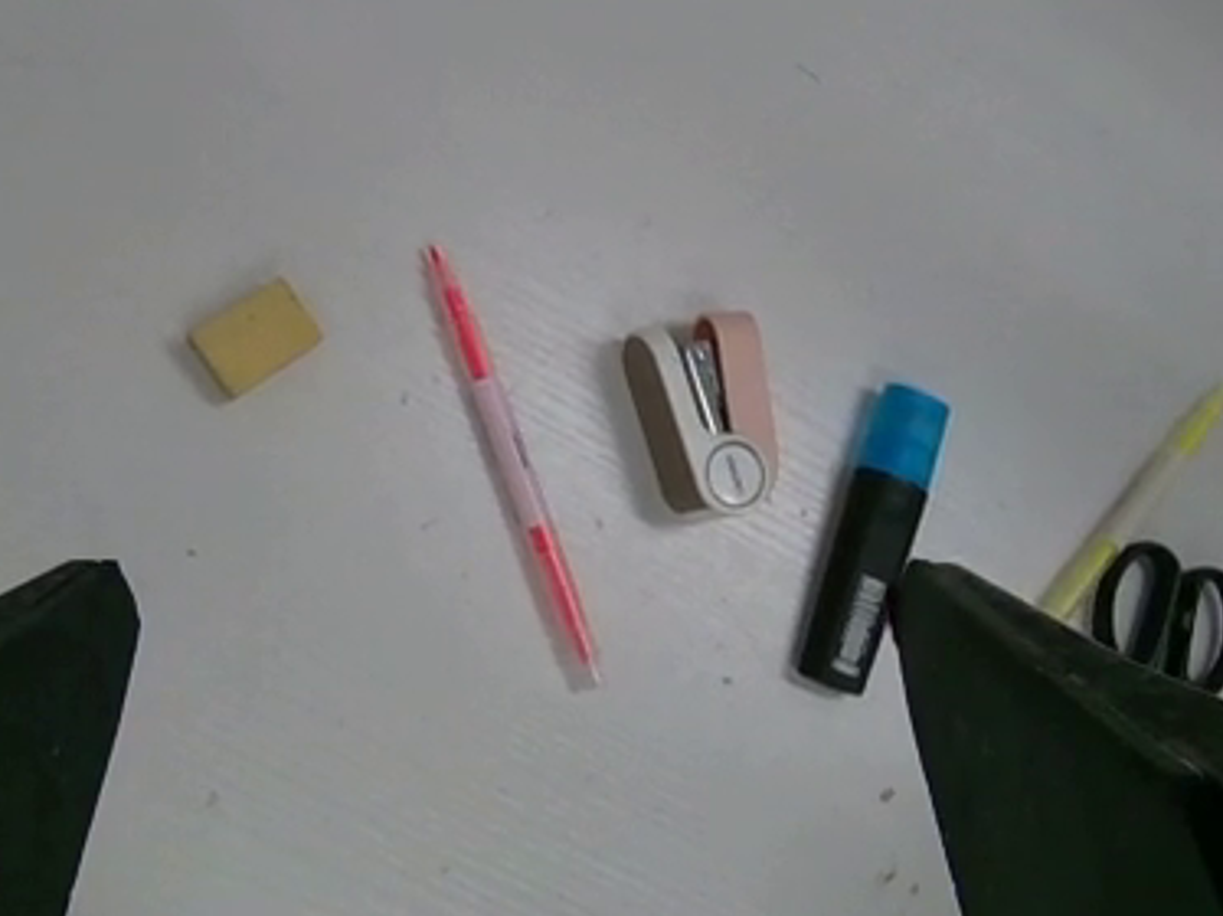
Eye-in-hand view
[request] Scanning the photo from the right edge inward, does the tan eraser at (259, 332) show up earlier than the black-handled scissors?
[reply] no
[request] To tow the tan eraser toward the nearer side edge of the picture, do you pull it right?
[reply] no
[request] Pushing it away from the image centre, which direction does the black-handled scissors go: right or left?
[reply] right
